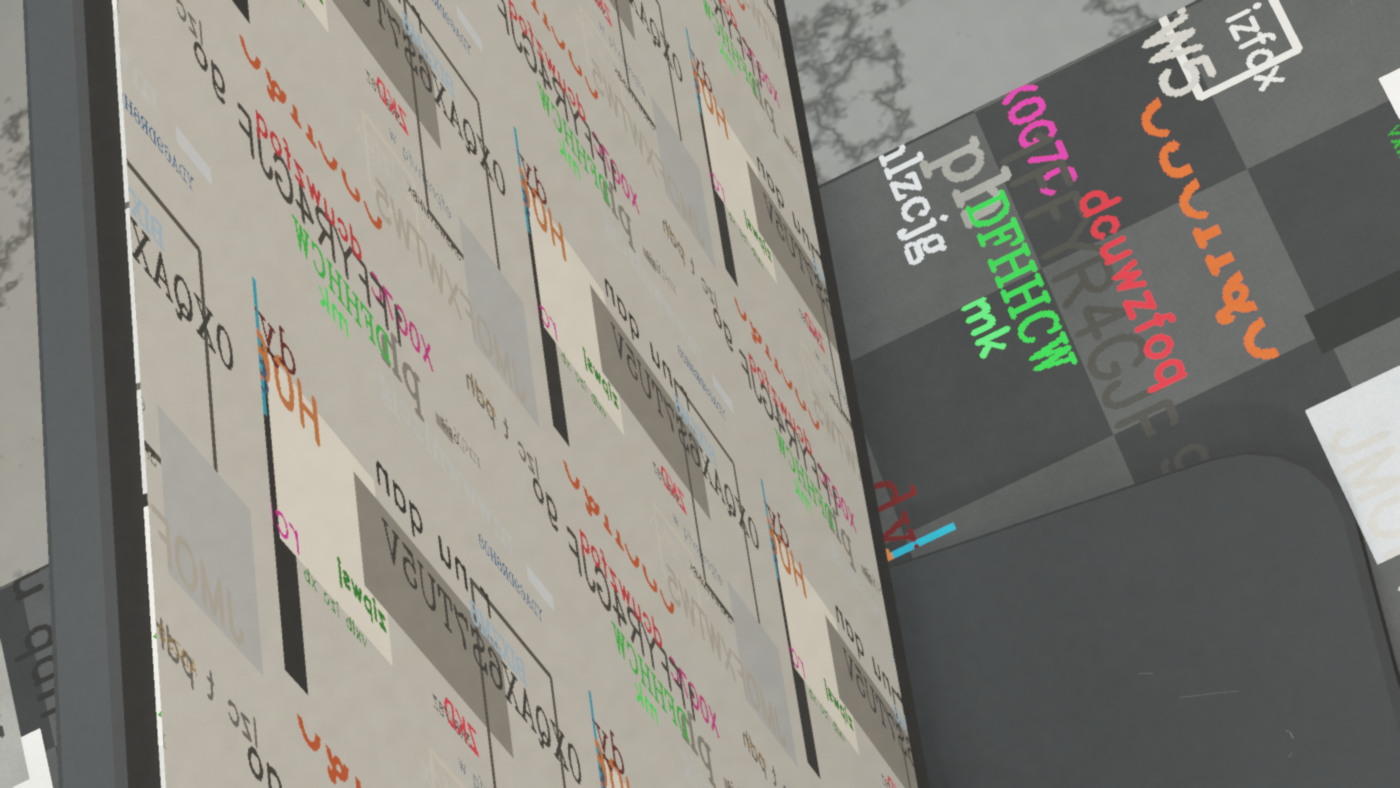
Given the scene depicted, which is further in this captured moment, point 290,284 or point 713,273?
point 713,273

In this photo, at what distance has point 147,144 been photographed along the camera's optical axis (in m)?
0.543

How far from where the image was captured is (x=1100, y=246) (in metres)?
0.992

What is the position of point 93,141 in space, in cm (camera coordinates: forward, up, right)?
(52.7, 2.9, -7.1)

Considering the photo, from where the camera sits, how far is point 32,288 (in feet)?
7.969

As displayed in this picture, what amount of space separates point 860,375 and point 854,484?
0.134 metres

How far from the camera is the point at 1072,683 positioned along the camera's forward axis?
0.921 metres

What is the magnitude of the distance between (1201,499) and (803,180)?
0.349ft

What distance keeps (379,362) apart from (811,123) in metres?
1.688

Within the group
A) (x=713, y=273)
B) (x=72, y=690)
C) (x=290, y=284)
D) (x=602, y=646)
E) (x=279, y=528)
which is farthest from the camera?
(x=713, y=273)

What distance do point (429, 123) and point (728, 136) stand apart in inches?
7.97

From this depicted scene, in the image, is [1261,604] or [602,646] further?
[1261,604]

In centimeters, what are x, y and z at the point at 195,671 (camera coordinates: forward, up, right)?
(50.0, -3.1, -5.6)

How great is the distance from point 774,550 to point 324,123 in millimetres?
192

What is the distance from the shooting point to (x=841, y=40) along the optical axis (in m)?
2.305

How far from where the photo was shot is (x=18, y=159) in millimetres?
2487

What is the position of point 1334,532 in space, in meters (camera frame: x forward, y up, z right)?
(0.917, -0.028, 0.129)

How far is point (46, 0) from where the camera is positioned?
540 millimetres

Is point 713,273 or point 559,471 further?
point 713,273

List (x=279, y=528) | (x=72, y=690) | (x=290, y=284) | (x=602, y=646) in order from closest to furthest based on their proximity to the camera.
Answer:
1. (x=72, y=690)
2. (x=279, y=528)
3. (x=290, y=284)
4. (x=602, y=646)

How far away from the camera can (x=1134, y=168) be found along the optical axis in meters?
1.000

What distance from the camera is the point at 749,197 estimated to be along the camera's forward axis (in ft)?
2.826
